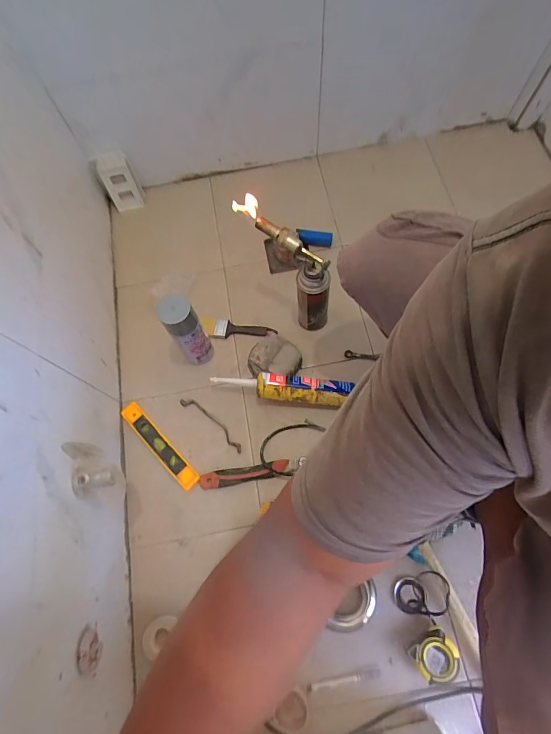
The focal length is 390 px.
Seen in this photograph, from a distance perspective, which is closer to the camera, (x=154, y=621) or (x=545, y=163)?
(x=154, y=621)

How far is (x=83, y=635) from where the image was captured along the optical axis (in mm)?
544

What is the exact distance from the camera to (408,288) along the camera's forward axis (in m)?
0.48

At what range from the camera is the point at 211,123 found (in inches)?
34.65

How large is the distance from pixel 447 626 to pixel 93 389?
0.76m

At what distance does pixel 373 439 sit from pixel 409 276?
1.051 feet

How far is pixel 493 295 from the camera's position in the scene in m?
0.17

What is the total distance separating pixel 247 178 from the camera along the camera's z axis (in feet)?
3.42

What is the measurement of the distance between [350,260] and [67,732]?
2.329 feet

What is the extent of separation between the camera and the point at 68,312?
2.300 feet

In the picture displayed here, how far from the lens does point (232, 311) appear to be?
89.1cm

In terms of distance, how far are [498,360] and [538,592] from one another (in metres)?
0.35

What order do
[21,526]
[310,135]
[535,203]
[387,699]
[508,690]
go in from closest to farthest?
[535,203] → [508,690] → [21,526] → [387,699] → [310,135]

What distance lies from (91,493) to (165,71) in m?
0.79

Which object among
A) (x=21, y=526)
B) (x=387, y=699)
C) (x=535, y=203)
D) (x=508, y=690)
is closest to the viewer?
(x=535, y=203)

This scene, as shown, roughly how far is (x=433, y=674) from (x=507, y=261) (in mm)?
716

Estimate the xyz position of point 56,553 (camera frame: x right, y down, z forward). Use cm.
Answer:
(-30.0, 25.7, 53.0)

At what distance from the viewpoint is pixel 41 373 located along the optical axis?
0.59m

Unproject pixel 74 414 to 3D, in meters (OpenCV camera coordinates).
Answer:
(-0.342, 0.080, 0.656)

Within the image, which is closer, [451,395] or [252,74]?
[451,395]

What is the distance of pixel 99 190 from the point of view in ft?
3.21

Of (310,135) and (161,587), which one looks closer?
(161,587)

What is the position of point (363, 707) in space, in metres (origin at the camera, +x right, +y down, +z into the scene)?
(0.146, 0.566, 0.642)
